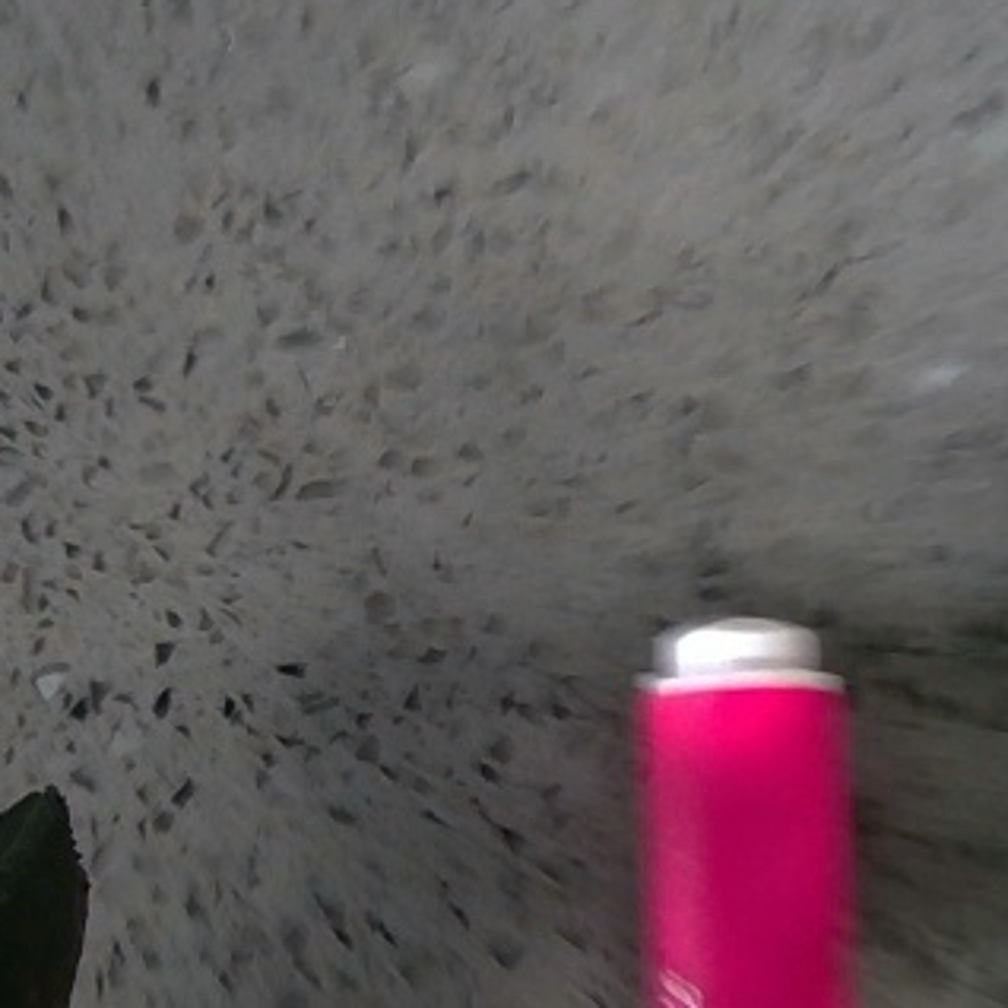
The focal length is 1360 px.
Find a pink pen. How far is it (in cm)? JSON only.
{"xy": [749, 854], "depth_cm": 11.0}
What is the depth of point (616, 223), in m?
0.14
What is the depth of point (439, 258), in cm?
14.5
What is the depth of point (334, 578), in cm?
13.9
